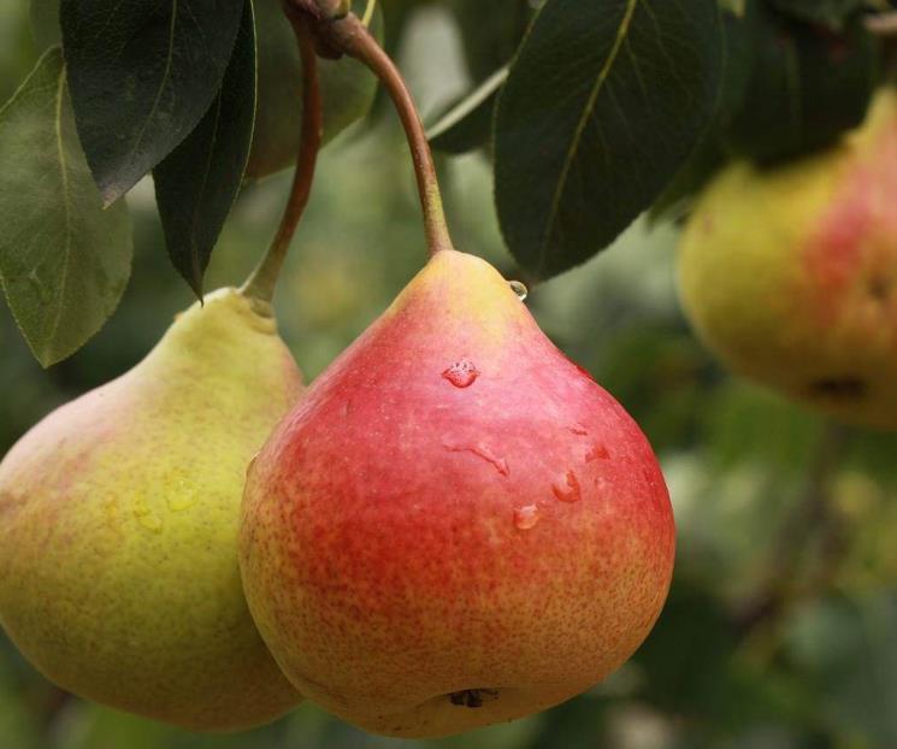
Pick the farther one: the pear stem located at (408, 117) or the dark green leaf located at (801, 87).
the dark green leaf
how long the pear stem located at (408, 117) in real life
Give it in centimeters. No need to be exact.
about 5 cm
Whats the length of the thick brown stem located at (302, 164)
Give it in centimeters. No need to be exact.
about 6 cm
